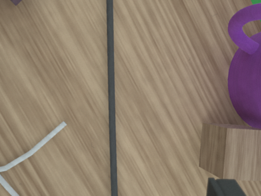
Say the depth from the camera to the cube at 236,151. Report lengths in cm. 20.7 centimeters
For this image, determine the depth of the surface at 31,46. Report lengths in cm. 20.9 centimeters
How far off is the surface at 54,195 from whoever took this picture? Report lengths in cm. 21.5 centimeters
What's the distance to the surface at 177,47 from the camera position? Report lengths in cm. 23.5 centimeters
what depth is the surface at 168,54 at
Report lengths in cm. 23.3 centimeters
